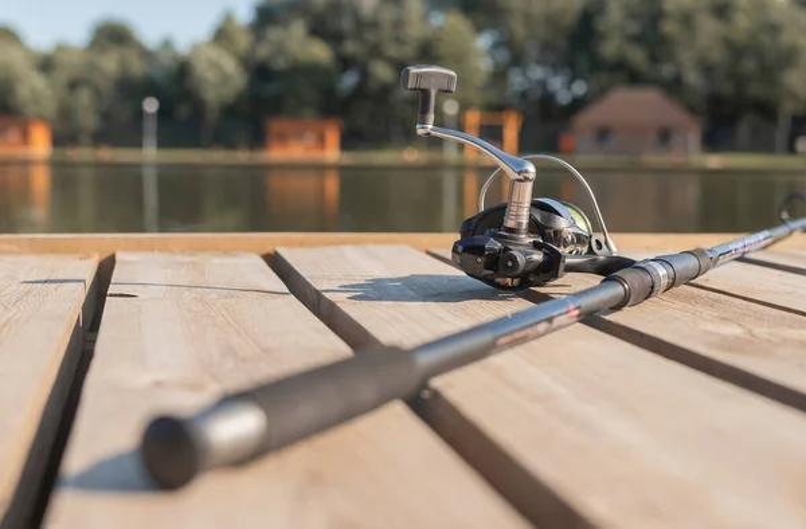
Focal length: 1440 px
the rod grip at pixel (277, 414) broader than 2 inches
nope

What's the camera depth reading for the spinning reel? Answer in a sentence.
The depth is 26.6 inches.

